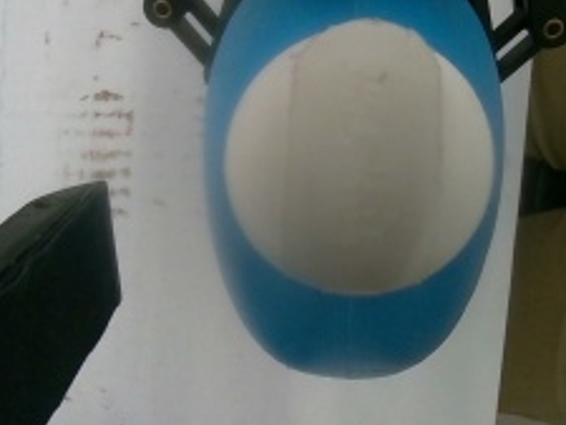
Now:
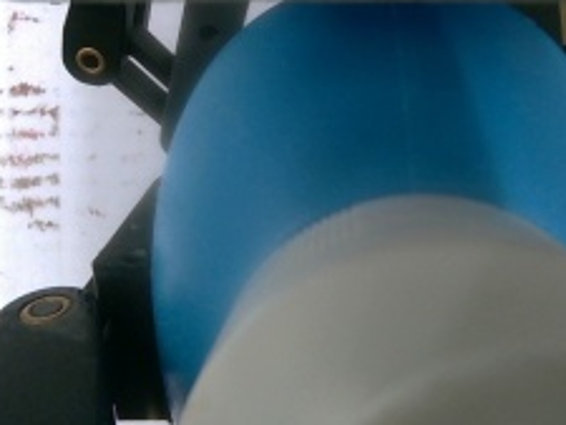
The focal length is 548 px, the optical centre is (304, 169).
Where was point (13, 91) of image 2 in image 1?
[97, 97]
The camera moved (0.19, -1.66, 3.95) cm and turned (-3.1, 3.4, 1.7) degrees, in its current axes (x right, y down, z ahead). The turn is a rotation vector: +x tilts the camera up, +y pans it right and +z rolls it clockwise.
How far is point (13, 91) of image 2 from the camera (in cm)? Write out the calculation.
Same point in image 1: (97, 97)
Lens distortion: small
With the camera's turn undone = (97, 97) rotated by (3.1, -3.4, -1.7) degrees = (54, 71)
Parallax in x = 54 - 13 = 41 px
Pixels from centre = 54 - 304 = -250 px
Depth = (focal length · move right - pixels from centre · move ahead) / parallax = (548 · 0.19 - (-250) · 3.95) / 41 = (104.12 - (-987.5)) / 41 = 1091.62 / 41 = 26.6 cm
